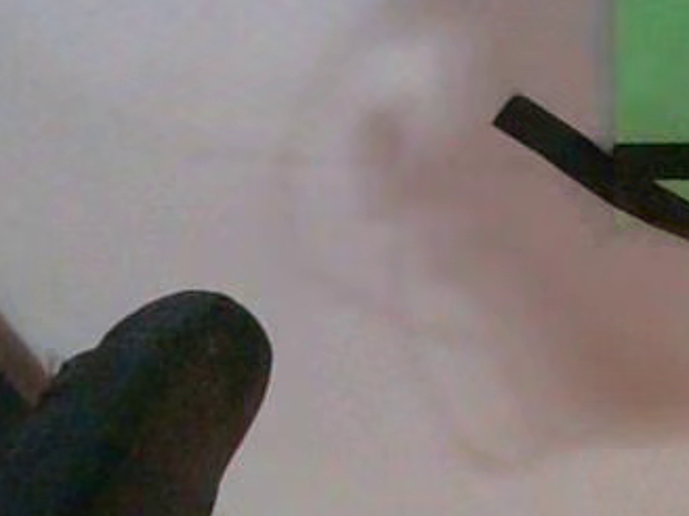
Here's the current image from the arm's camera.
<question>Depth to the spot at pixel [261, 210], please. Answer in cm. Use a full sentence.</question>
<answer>The depth of the spot at pixel [261, 210] is 34.9 centimetres.</answer>
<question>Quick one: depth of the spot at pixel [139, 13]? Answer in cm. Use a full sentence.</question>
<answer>The distance from the camera to the spot at pixel [139, 13] is 29.2 centimetres.</answer>
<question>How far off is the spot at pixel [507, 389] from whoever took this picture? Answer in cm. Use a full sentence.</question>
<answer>The distance between the lens and the spot at pixel [507, 389] is 40.7 centimetres.</answer>
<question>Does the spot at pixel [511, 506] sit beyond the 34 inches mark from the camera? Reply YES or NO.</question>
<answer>NO</answer>
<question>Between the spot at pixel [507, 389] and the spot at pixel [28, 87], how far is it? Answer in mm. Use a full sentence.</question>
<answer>The direct distance between the spot at pixel [28, 87] and the spot at pixel [507, 389] works out to 243 millimetres.</answer>
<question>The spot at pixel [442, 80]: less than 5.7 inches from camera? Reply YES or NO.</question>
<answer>NO</answer>
